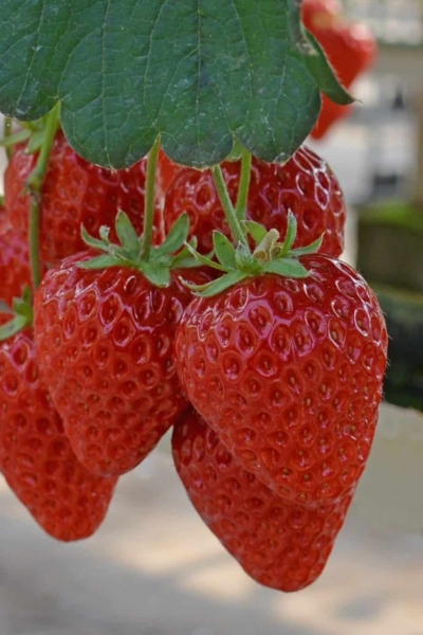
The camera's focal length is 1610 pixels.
Width of the ripe red strawberry at column 289, row 376 please.
3.9 cm
Give your best guess for how wide the plant stem at column 37, row 191 is.
0.3 cm
Along whichever side is longest, how long is the strawberry calyx at column 255, row 258?
2.8 cm
So how far away from us is the green leaf at column 326, row 74 in this picture?
28.6 cm
